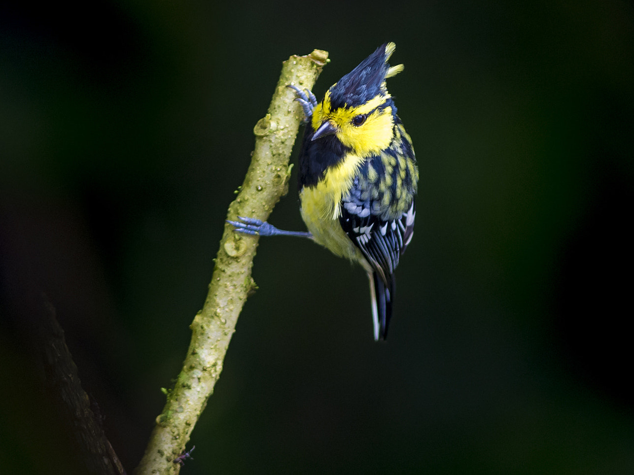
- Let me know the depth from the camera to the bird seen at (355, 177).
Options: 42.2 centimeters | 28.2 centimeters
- 28.2 centimeters
